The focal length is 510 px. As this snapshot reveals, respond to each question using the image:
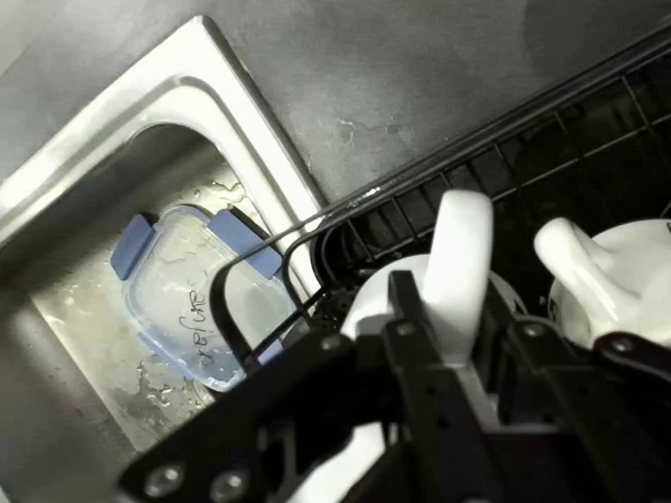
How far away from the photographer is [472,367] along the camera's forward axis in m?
0.152

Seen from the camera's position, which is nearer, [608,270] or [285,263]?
[608,270]

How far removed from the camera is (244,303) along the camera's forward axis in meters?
0.522

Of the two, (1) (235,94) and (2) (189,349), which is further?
(2) (189,349)

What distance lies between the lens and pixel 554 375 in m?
0.100

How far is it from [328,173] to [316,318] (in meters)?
0.092

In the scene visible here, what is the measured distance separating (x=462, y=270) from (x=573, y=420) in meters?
0.067

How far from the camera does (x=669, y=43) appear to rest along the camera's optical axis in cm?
19.8

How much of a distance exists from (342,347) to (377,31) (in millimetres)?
219

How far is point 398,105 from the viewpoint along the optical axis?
0.289m

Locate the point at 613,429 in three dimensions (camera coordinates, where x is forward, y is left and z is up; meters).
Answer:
(0.085, -0.047, -0.030)

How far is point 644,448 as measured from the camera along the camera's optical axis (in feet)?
0.261

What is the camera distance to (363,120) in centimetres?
29.9

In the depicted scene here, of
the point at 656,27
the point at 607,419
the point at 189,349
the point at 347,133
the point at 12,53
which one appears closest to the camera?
the point at 607,419

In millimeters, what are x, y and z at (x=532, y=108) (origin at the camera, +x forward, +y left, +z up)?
(223, -87, 63)

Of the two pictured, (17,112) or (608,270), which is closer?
(608,270)

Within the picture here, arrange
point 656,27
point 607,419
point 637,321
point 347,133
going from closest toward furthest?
point 607,419
point 637,321
point 656,27
point 347,133

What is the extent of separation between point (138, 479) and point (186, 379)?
1.790 feet

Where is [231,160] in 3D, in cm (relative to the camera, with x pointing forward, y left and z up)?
(32.9, 6.6, 5.8)

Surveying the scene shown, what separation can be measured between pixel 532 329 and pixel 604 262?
78 mm

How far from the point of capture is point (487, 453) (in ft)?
0.254

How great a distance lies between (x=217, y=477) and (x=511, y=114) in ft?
0.643

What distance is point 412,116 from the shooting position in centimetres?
28.9
